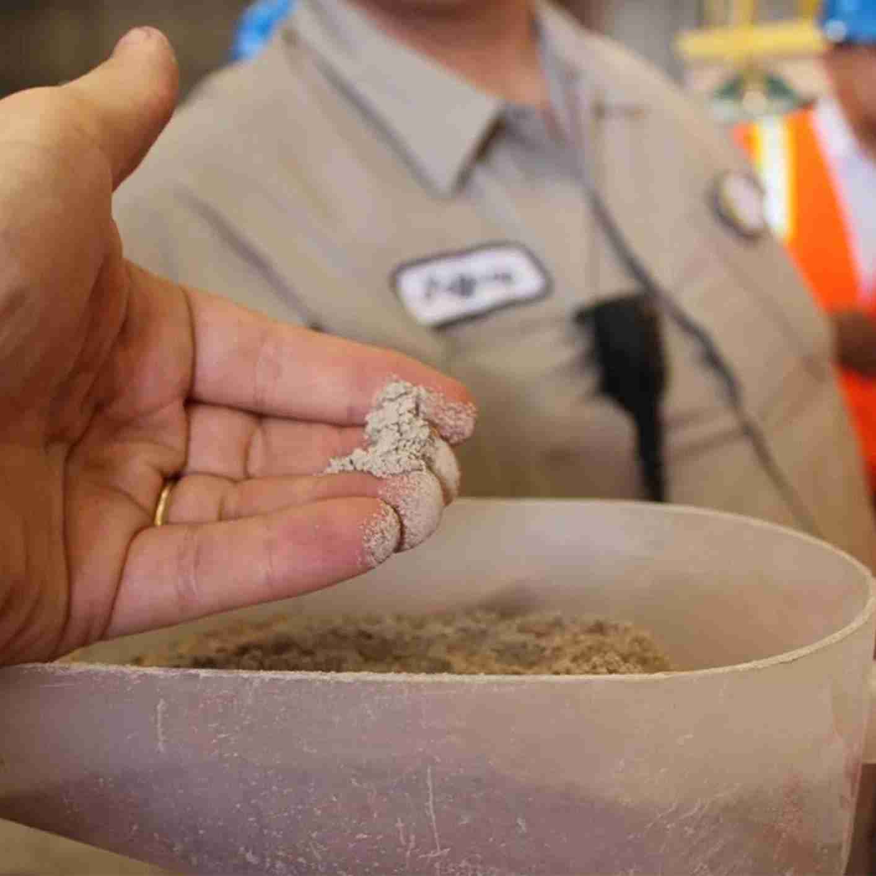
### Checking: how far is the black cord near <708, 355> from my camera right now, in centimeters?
115.0 cm

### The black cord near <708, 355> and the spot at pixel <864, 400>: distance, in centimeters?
37.4 cm

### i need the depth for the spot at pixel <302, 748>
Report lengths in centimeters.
66.0 cm

